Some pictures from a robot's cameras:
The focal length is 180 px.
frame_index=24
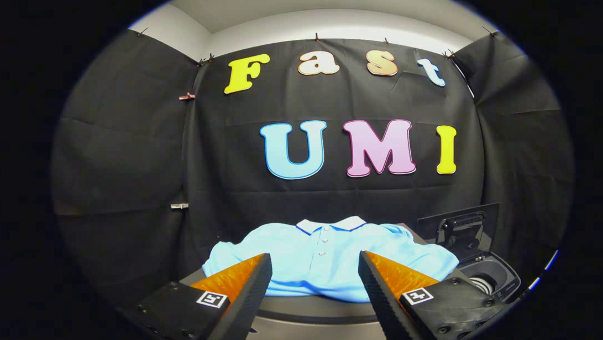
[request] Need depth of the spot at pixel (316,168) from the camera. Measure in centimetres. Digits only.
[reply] 86.7
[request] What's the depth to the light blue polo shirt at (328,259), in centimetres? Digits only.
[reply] 21.7
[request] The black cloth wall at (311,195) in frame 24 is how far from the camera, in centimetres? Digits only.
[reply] 86.9
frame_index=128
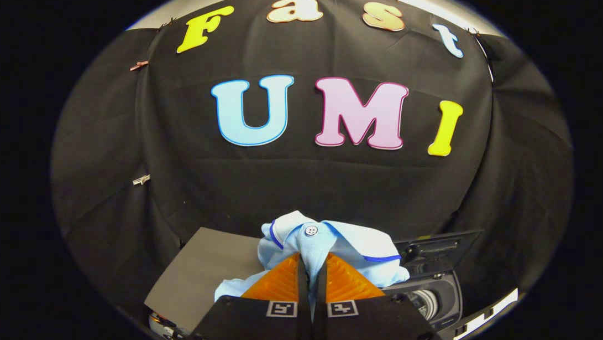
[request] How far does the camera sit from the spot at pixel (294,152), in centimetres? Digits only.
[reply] 71.7
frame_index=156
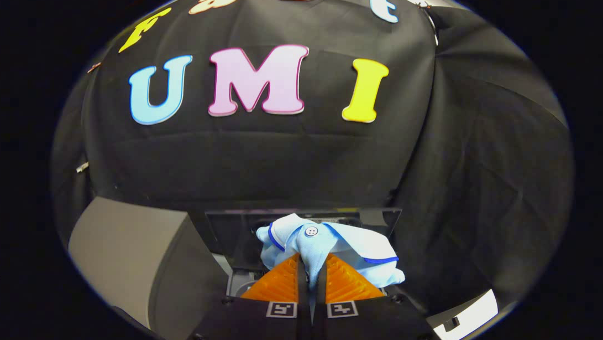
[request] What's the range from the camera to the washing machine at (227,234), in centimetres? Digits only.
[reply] 31.1
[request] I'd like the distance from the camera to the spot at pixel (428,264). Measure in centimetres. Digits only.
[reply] 60.4
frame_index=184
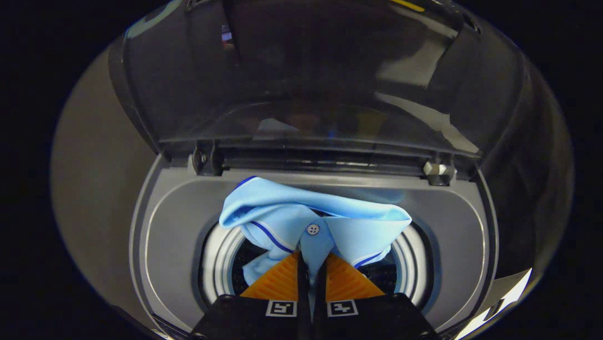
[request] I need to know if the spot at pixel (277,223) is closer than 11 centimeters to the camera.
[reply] no
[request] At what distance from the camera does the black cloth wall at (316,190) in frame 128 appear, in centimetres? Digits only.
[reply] 77.7
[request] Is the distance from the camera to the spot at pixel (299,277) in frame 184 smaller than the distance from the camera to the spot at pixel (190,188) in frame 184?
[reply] yes
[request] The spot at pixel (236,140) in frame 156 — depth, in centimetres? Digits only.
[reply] 65.3
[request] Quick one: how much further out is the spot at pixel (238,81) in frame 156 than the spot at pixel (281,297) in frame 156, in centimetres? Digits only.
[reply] 47.2
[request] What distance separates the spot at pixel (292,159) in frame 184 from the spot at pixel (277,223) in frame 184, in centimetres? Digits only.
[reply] 6.9
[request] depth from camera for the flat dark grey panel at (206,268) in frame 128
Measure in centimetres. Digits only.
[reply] 25.2
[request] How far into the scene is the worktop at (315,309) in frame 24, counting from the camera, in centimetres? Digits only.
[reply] 14.1
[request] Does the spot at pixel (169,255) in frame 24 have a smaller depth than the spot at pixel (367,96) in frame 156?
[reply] no
